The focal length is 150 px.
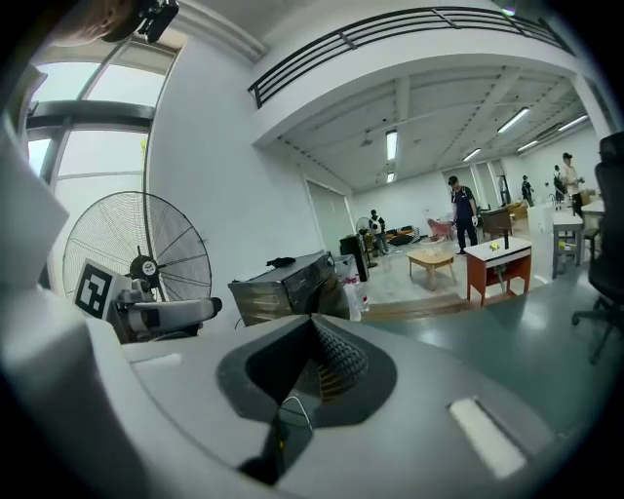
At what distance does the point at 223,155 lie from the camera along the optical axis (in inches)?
50.02

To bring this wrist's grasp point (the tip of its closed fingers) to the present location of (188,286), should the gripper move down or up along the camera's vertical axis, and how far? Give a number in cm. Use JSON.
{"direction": "down", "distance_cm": 19.4}

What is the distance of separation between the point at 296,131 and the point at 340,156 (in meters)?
1.483

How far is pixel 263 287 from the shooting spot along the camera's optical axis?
0.680 metres

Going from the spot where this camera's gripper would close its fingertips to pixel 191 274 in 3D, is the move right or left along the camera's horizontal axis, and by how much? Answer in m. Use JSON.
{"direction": "left", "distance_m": 0.729}

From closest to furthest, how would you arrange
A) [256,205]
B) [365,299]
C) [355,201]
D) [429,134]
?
[256,205]
[365,299]
[429,134]
[355,201]

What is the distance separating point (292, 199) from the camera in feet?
7.461

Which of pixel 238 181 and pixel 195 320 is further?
pixel 238 181

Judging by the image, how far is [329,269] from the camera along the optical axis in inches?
39.59

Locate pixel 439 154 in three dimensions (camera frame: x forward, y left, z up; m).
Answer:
(3.450, -4.060, 2.903)

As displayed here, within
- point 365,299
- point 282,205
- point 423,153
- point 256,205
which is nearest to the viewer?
point 256,205

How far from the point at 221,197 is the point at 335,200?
155.86 inches

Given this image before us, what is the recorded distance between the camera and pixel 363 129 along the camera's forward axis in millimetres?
2186

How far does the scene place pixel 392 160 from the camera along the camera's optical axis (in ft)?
12.211

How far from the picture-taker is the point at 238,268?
1.262m

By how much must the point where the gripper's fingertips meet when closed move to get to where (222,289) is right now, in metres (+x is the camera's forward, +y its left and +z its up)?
(0.977, 0.742, -0.325)

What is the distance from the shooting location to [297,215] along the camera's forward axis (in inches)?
91.21

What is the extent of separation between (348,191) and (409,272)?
4.084 meters

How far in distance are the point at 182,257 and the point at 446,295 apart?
274.0 centimetres

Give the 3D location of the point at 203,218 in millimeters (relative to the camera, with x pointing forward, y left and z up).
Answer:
(1051, 911, 212)

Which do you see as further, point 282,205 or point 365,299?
point 282,205

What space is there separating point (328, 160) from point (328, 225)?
5.185 feet

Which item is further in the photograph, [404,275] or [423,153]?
[423,153]

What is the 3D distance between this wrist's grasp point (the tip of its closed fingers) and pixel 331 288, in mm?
846

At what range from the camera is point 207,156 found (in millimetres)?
1106

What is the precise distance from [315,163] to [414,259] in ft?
9.598

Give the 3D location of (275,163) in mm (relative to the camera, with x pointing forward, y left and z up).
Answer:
(2037, 572, 1229)
